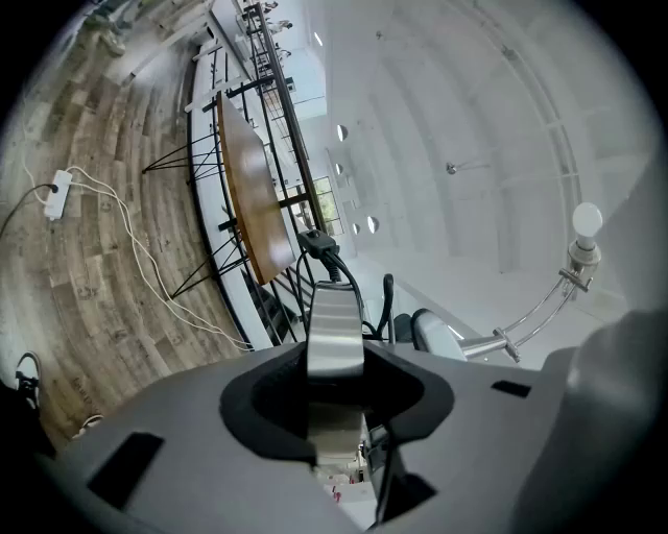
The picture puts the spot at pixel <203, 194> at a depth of 1.011 m.
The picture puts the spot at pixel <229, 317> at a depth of 1.144 m.
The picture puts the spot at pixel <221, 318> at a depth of 1.056 m.
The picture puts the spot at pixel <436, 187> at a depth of 2.924 m.
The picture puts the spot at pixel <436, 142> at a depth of 2.345 m.
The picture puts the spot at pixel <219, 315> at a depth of 1.046 m.
